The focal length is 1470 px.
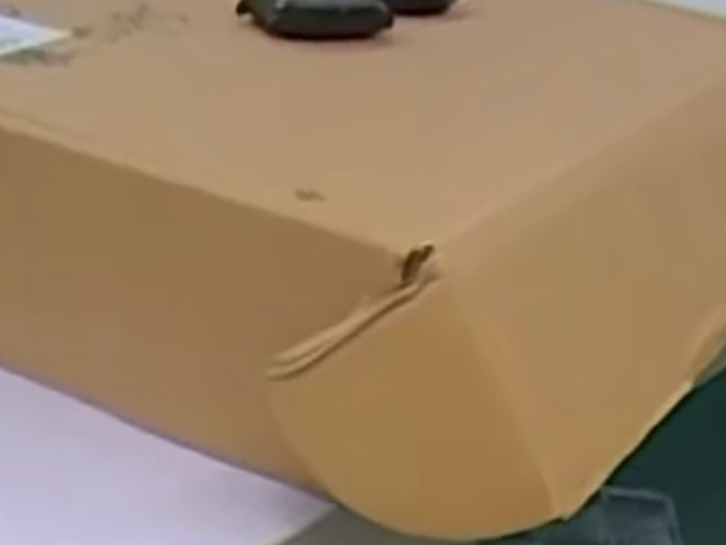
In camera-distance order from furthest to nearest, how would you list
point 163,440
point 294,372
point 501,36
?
point 501,36, point 163,440, point 294,372

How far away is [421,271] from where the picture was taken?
376 mm

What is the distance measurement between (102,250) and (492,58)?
269mm

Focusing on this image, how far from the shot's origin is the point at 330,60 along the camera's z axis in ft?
1.878

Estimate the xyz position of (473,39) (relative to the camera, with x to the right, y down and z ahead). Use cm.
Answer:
(4.7, -9.8, 63.6)

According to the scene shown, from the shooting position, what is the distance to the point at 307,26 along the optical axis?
571 millimetres

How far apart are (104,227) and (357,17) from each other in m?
0.194

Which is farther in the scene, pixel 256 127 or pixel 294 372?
pixel 256 127

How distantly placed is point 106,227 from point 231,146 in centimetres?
17.6

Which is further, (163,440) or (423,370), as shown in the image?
(163,440)

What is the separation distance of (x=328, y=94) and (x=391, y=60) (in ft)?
0.105

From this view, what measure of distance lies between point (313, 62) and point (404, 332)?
216 mm

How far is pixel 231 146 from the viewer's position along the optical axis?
591mm

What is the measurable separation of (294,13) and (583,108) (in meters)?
0.169

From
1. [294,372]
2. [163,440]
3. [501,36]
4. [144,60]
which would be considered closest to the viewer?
[294,372]

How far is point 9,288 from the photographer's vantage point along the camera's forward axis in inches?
18.00

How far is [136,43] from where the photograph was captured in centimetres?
54.6

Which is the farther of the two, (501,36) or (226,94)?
(501,36)

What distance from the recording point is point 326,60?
57.1 cm

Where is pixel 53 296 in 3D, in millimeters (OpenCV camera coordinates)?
(-95, 8, 452)

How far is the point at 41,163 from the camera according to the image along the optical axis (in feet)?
1.368

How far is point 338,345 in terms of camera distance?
1.218 feet

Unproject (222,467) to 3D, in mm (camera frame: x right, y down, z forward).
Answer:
(-41, 57, 425)
